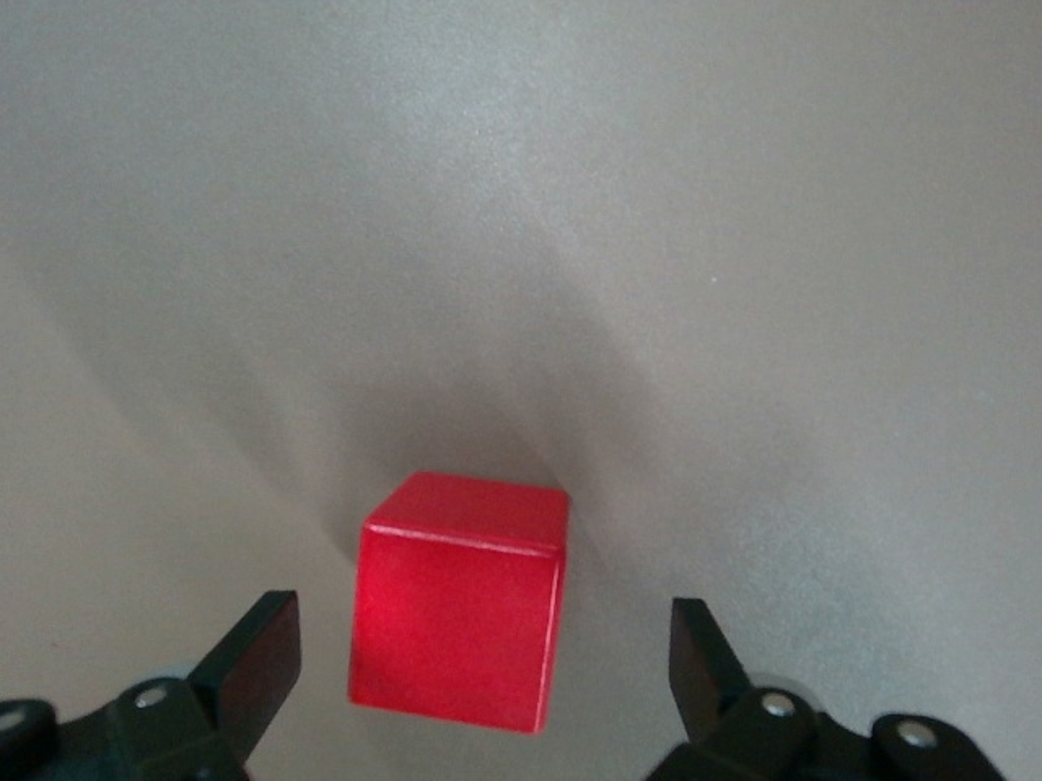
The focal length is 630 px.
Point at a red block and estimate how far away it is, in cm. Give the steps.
Pixel: (461, 560)
Opposite edges: (356, 586), (559, 613)
Span in pixels = sqrt((559 - 356)^2 + (613 - 586)^2) = 205 px
True span: about 4.9 cm
Distance from the camera = focal length * true span / span in pixels = 630 * 4.9 / 205 = 15.1 cm
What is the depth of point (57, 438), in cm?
20.7
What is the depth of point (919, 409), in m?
0.18
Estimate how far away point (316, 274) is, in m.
0.19
